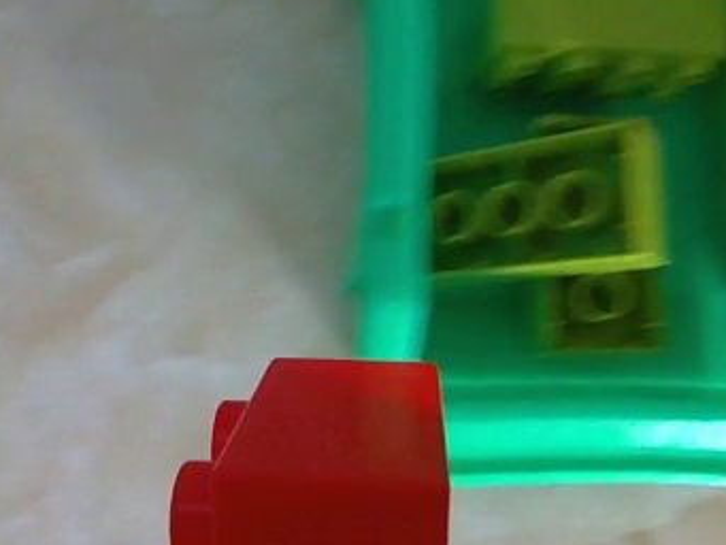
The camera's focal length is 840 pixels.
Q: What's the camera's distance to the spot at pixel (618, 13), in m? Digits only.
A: 0.226
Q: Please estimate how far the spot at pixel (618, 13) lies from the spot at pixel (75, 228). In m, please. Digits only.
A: 0.159
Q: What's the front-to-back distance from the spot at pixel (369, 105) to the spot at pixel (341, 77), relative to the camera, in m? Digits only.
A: 0.080
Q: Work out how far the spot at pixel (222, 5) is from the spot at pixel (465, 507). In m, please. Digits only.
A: 0.163
